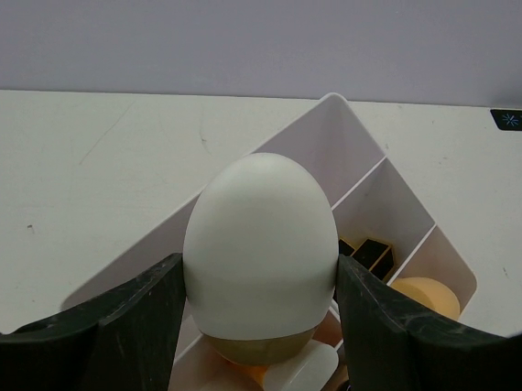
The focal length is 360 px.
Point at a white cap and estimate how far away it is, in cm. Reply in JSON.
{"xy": [292, 382], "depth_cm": 15.7}
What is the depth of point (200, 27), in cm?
33.5
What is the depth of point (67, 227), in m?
0.309
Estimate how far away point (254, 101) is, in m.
0.401
